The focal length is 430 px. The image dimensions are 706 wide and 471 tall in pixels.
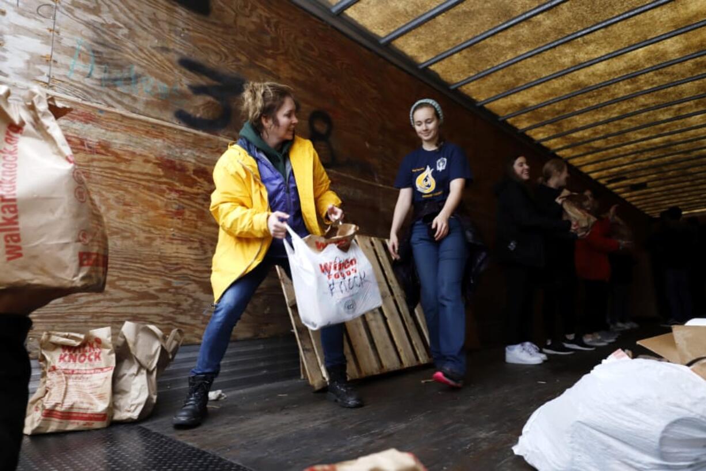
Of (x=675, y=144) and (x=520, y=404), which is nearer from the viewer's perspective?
(x=520, y=404)

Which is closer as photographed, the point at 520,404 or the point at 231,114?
the point at 520,404

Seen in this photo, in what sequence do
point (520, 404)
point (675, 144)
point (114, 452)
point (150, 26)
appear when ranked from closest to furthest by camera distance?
point (114, 452) → point (520, 404) → point (150, 26) → point (675, 144)

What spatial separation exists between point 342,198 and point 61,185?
2.94m

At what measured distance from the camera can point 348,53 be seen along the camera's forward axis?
4.16 metres

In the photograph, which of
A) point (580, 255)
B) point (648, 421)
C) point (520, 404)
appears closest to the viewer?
point (648, 421)

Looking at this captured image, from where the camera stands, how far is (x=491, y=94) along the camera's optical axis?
213 inches

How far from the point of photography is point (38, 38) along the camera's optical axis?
2.33 metres

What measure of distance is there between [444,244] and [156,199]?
1848 mm

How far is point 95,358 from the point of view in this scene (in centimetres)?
200

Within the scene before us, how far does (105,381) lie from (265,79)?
2422mm

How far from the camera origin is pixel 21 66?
2262 mm

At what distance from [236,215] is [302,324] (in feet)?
3.71

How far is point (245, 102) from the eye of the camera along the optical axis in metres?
2.43

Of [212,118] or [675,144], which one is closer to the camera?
[212,118]

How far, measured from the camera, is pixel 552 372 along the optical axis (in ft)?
10.5

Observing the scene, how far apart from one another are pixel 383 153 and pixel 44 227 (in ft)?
12.2

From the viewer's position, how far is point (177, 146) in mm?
2795

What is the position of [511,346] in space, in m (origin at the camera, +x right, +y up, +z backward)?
(1.39, -0.98, -3.79)

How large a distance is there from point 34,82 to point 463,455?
2.76 m

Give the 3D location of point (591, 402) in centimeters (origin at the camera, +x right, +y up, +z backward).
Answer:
(73, -51, -132)

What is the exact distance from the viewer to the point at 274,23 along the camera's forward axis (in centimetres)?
350

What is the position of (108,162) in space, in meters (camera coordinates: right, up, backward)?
(-1.41, 0.42, -2.49)
